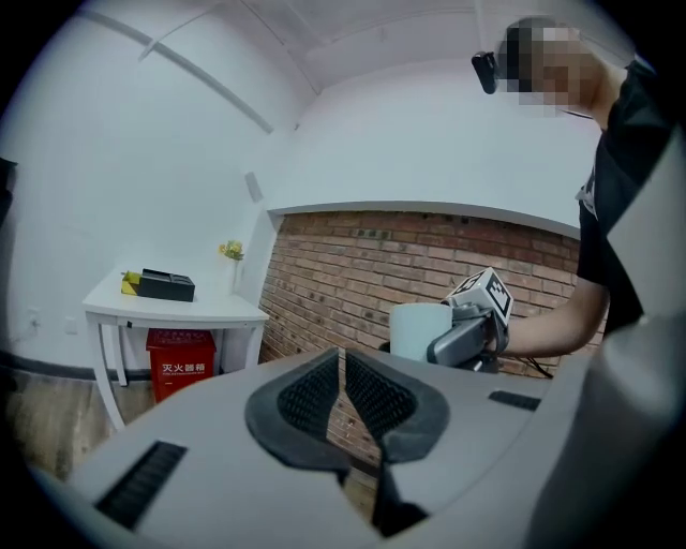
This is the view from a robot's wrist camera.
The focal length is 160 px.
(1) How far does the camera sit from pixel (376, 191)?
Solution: About 68.8 cm.
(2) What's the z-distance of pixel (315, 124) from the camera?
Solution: About 105.2 cm.
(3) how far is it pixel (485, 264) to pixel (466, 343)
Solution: About 63.3 cm.
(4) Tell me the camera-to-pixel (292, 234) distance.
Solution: About 111.0 cm.
